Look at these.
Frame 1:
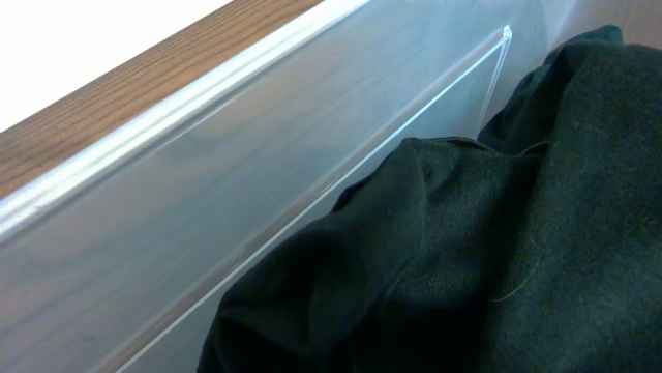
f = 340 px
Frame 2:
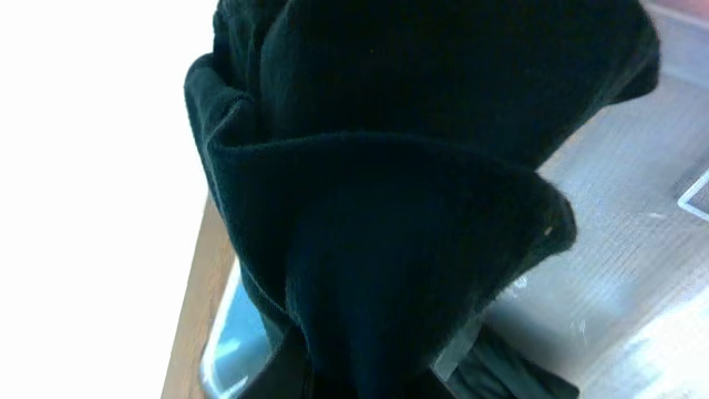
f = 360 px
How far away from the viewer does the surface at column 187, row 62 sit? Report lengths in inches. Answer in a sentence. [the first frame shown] Its depth is about 10 inches.
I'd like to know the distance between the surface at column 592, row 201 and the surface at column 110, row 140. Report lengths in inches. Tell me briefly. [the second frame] Looks like 17 inches.
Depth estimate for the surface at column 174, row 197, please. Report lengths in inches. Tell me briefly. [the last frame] Roughly 18 inches from the viewpoint.
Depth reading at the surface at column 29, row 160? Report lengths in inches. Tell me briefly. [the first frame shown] Estimated at 8 inches.
